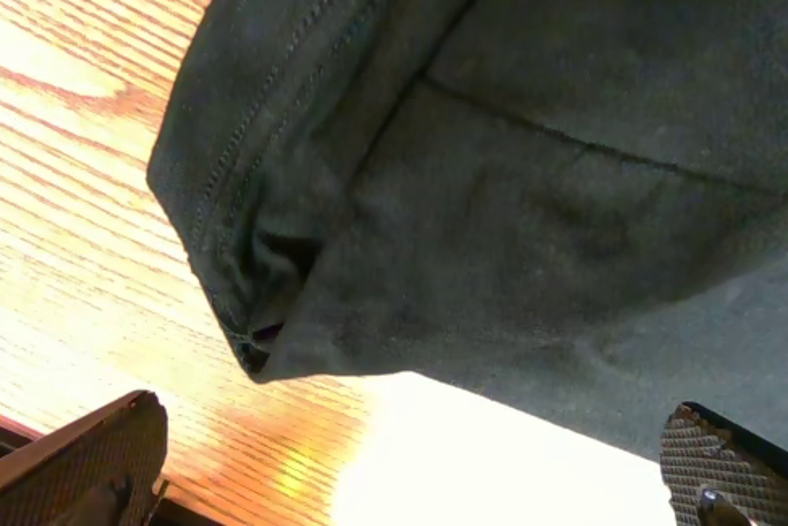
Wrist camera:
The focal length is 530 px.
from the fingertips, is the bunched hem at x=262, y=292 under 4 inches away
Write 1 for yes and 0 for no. 1
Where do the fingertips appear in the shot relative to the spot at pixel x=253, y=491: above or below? above
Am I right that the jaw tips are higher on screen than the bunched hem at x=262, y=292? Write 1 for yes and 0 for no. 0
